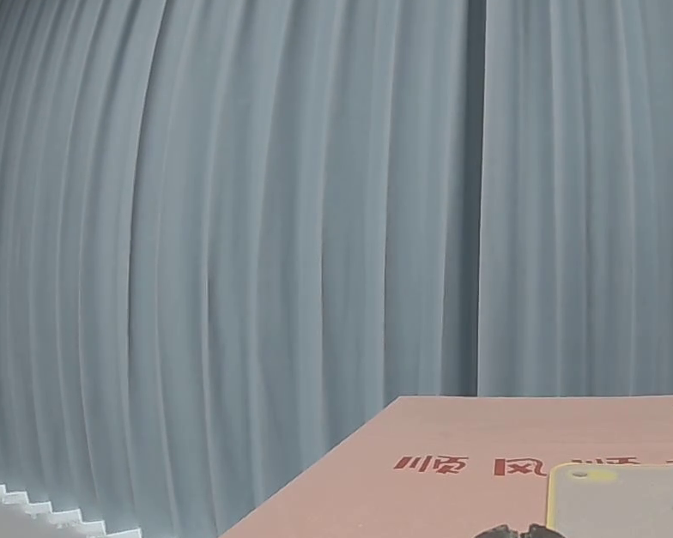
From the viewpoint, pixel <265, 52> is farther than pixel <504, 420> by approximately 98 centimeters.
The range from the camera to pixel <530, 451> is 40 centimeters.
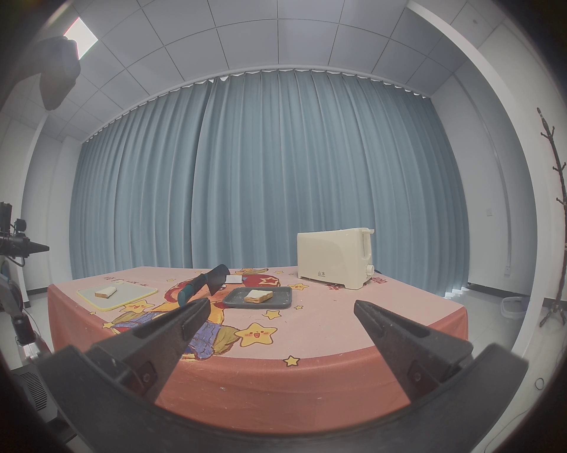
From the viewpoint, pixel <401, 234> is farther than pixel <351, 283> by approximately 87 centimeters.
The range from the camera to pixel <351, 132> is 130 centimeters.
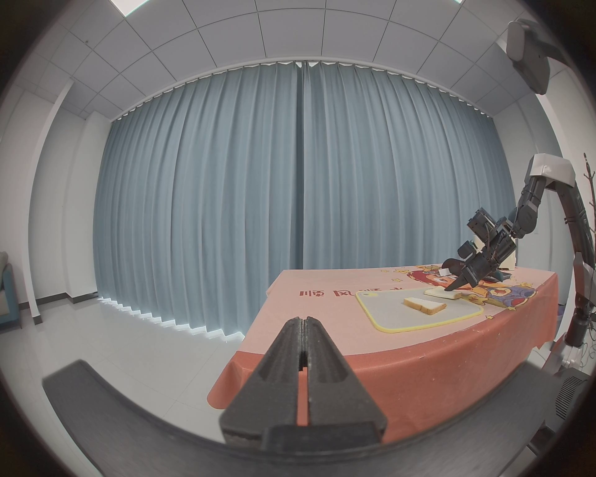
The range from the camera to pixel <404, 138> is 122 centimeters.
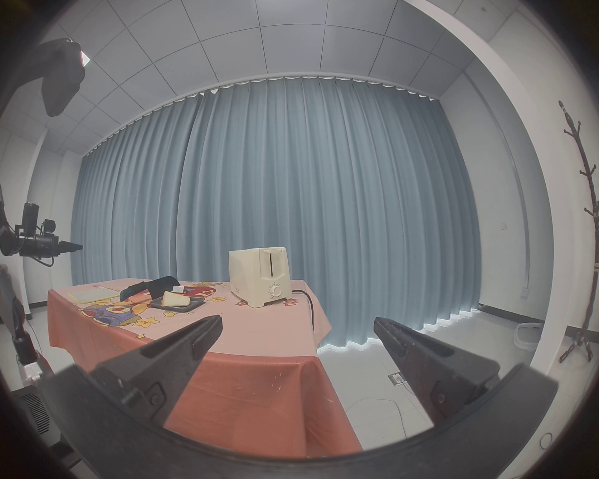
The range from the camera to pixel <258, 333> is 27 centimeters.
